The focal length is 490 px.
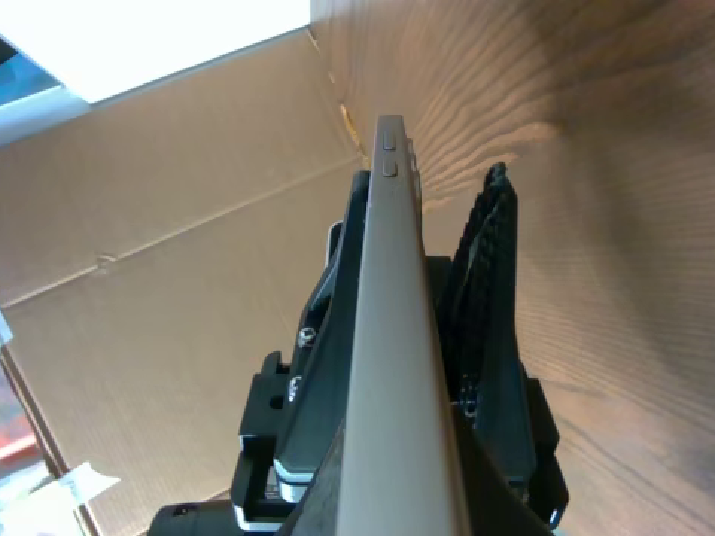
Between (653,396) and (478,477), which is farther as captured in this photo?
(653,396)

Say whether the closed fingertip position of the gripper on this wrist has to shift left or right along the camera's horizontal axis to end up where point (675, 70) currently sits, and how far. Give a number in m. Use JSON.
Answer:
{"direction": "right", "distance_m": 0.114}

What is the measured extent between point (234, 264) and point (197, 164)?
0.156m

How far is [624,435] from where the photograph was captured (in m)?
0.330

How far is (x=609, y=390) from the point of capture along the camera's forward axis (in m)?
0.324

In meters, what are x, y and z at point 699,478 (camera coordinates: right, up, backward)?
(0.198, -0.122, -0.267)

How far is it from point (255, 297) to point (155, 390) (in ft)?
0.653

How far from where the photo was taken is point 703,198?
185mm

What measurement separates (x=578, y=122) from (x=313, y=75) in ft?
1.865

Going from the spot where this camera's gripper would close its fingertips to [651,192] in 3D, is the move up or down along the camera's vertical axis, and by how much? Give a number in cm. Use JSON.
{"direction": "up", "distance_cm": 6.9}

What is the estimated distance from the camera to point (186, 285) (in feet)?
2.383

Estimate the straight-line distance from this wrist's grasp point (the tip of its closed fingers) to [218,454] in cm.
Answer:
71.8

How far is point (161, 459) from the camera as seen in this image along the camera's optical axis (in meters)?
0.731

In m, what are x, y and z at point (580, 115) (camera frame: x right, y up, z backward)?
(0.112, 0.077, -0.236)

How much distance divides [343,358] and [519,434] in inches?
1.75

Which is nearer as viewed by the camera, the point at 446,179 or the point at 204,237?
the point at 446,179

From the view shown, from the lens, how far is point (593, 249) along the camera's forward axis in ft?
0.896

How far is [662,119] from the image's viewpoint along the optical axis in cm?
18.8

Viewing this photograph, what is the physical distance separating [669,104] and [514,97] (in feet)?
0.376

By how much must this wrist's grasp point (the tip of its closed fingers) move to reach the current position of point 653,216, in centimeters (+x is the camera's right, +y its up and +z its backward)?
(13.2, 5.8, -12.1)

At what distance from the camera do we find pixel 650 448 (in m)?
0.305

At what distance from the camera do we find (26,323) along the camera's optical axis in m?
0.713

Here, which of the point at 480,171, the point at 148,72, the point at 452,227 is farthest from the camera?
the point at 148,72

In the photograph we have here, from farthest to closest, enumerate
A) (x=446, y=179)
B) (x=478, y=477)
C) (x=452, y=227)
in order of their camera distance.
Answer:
(x=452, y=227) → (x=446, y=179) → (x=478, y=477)

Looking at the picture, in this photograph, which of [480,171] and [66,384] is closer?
[480,171]

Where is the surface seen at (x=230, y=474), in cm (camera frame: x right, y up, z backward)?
(-19.0, -31.0, -73.8)

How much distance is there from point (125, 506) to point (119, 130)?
1.808 feet
